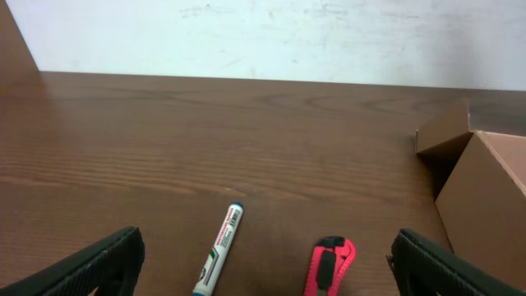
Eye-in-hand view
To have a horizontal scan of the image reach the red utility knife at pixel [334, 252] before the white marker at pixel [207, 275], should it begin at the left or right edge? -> right
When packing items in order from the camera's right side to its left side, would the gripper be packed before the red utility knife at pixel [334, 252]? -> no
